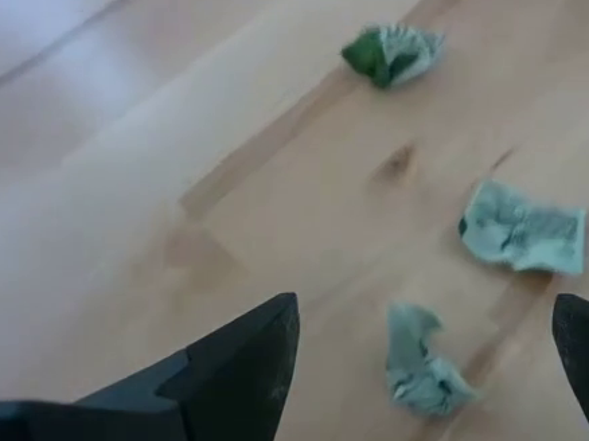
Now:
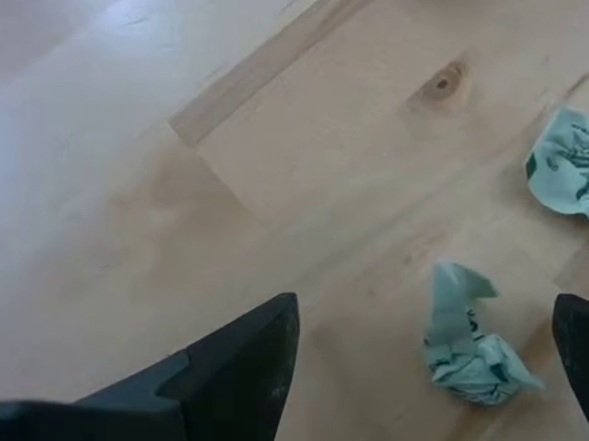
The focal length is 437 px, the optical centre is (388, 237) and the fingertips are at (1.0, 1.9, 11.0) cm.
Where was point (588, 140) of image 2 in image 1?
[508, 204]
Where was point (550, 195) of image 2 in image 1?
[481, 247]
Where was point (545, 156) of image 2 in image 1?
[475, 217]
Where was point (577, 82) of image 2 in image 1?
[499, 160]
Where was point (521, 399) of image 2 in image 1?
[465, 410]
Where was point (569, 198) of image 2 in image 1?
[495, 249]
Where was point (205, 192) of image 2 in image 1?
[207, 256]
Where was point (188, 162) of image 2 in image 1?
[194, 232]
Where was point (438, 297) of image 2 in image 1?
[396, 331]
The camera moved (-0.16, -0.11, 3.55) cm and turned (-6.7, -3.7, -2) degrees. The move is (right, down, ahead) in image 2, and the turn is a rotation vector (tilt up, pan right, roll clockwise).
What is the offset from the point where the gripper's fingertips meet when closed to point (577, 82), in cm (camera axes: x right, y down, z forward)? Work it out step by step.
In image 1: (499, 160)
Lens distortion: small
Without the rotation = (499, 160) rotated by (6.7, 3.7, 2) degrees = (537, 109)
Disparity in x = 537 - 577 = -40 px
Pixels from centre = 537 - 388 = 149 px
Depth = (focal length × move right - pixels from centre × move ahead) / disparity = (437 × (-0.16) - 149 × 3.55) / (-40) = (-69.92 - 528.95) / (-40) = -598.87 / (-40) = 15.0 cm
Right of the camera = (x - centre x) × depth / focal length = (577 - 388) × 15.0 / 437 = 6.5 cm
Down from the camera = (y - centre y) × depth / focal length = (82 - 237) × 15.0 / 437 = -5.3 cm
From the fingertips = (right, down, depth) - fingertips = (6.5, -5.3, 15.0) - (1.0, 1.9, 11.0) = (5.5, -7.2, 4.0) cm
If I closed now, would that point be between the fingertips? no
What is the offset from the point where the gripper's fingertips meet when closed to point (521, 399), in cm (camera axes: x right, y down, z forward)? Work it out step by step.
In image 1: (465, 410)
Lens distortion: small
Without the rotation = (465, 410) rotated by (6.7, 3.7, 2) degrees = (486, 358)
Disparity in y = 358 - 399 = -41 px
Pixels from centre = 358 - 237 = 121 px
Depth = (focal length × move down - pixels from centre × move ahead) / disparity = (437 × (-0.11) - 121 × 3.55) / (-41) = (-48.07 - 429.55) / (-41) = -477.62 / (-41) = 11.6 cm
Right of the camera = (x - centre x) × depth / focal length = (521 - 388) × 11.6 / 437 = 3.5 cm
Down from the camera = (y - centre y) × depth / focal length = (399 - 237) × 11.6 / 437 = 4.3 cm
From the fingertips = (right, down, depth) - fingertips = (3.5, 4.3, 11.6) - (1.0, 1.9, 11.0) = (2.5, 2.4, 0.6) cm
If I closed now, would that point be between the fingertips? no
